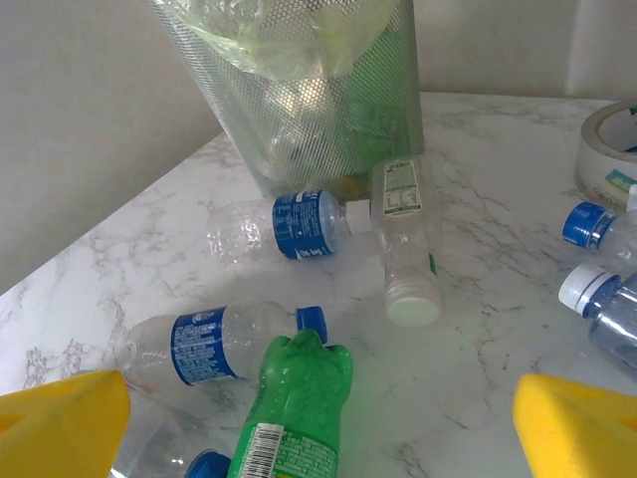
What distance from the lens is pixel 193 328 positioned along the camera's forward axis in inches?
11.48

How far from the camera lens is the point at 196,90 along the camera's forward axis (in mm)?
724

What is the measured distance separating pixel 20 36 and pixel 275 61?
445 millimetres

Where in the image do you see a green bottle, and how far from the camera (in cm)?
(294, 408), 22.4 cm

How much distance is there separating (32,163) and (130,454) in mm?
480

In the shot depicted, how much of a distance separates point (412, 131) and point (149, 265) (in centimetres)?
33.9

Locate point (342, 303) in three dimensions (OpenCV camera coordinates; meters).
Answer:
(0.021, 0.053, 0.342)

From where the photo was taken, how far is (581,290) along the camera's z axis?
0.240 m

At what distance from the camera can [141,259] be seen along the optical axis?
0.486 m

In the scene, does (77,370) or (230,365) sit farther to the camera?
(77,370)

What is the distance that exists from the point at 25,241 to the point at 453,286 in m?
0.619

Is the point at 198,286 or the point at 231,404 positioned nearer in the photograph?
the point at 231,404

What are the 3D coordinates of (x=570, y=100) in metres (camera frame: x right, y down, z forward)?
(0.295, -0.166, 0.453)

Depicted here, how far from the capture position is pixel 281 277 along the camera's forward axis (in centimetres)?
38.8

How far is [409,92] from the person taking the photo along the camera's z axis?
37.6 centimetres

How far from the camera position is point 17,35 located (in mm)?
517

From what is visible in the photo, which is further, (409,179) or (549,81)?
(549,81)

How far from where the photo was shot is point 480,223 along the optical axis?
35.9 cm
